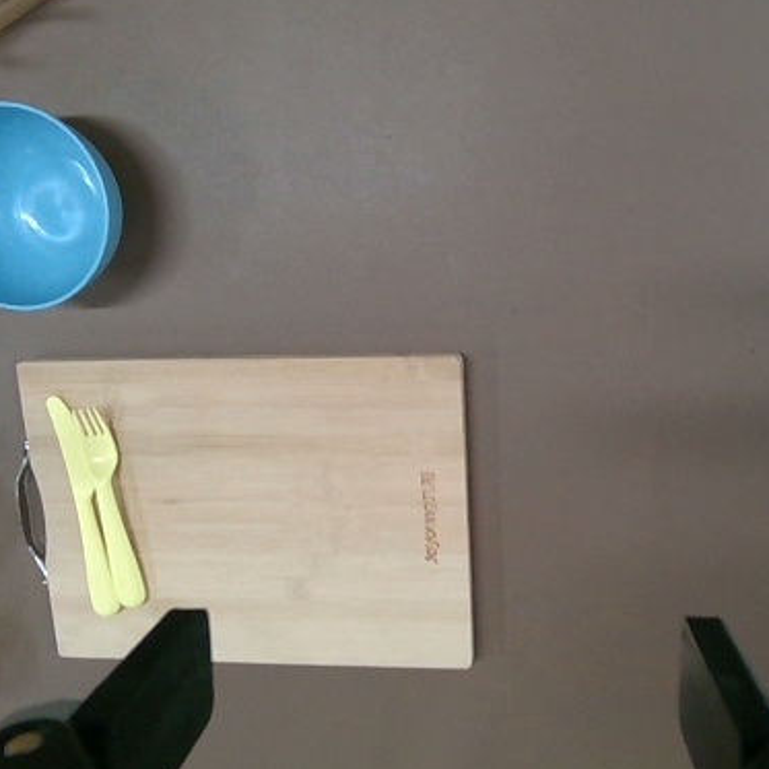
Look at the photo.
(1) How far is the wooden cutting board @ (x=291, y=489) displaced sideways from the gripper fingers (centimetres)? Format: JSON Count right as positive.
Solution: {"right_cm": -14.0}
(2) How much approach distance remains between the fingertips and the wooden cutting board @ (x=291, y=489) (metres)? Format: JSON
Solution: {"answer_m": 0.414}
